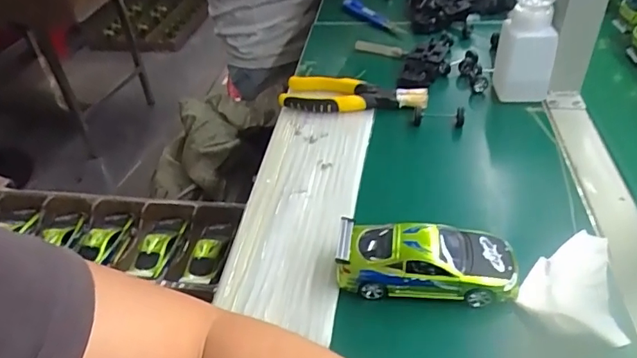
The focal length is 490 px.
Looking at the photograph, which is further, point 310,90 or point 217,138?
point 217,138

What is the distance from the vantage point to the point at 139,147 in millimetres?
1697

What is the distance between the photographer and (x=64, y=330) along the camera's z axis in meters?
0.21

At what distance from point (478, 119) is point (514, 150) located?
0.205 ft

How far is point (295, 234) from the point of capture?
0.42 metres

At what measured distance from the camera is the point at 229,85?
1192mm

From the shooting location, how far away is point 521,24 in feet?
1.69

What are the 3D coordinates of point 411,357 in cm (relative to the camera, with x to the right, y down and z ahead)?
(7.0, 13.4, 37.1)

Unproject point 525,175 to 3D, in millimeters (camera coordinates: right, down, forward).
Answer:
(238, -4, 558)

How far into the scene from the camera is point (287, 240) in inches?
16.59

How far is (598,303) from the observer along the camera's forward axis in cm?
33.8

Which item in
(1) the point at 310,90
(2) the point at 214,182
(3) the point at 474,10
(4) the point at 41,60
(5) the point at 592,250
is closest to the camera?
(5) the point at 592,250

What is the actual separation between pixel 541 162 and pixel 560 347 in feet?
0.82

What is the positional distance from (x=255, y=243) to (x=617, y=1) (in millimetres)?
642

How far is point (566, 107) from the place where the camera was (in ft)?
1.77

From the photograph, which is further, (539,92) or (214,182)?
(214,182)

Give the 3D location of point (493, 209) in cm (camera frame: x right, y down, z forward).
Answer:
(21.1, 3.6, 58.6)

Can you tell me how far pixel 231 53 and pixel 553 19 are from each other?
731 mm

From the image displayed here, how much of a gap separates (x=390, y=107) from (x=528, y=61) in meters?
0.16

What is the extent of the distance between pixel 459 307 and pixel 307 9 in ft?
2.68

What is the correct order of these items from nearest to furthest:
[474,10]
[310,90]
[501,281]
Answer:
[501,281] → [310,90] → [474,10]

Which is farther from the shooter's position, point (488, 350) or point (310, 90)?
point (310, 90)

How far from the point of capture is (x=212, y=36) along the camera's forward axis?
253.7 cm
